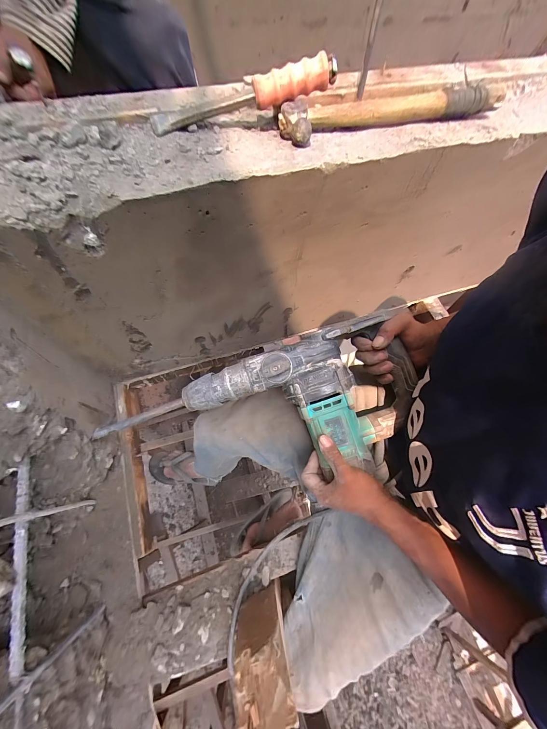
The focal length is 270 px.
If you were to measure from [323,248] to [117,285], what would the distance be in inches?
12.75

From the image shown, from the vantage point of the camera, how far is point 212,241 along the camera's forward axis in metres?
0.371

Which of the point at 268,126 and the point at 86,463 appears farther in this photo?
the point at 86,463

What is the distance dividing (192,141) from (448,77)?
1.388ft

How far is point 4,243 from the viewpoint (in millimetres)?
284

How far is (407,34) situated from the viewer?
76.0 centimetres

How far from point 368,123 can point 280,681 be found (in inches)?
26.11

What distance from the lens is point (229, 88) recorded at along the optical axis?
0.376 m

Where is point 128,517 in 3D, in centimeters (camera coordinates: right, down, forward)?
(-26.8, 28.1, 49.6)

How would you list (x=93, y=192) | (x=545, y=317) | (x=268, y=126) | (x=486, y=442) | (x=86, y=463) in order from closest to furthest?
(x=545, y=317), (x=486, y=442), (x=93, y=192), (x=268, y=126), (x=86, y=463)

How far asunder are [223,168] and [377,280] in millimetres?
396

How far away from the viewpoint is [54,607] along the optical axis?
0.380 m

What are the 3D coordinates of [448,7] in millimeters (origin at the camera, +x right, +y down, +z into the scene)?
(490, -999, 753)

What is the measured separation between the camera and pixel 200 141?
344 millimetres

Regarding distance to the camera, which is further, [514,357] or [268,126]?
[268,126]

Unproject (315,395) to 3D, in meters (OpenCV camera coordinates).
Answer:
(0.062, 0.046, 0.398)

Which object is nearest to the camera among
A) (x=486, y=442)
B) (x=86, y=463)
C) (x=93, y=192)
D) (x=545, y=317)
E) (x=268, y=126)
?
(x=545, y=317)

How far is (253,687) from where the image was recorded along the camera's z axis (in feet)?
0.898

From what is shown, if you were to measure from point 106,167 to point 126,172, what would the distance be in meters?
0.024

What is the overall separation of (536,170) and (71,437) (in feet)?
2.861

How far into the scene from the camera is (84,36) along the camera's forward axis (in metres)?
0.486

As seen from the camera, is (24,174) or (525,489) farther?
(24,174)

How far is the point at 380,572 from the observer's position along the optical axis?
40.8 centimetres
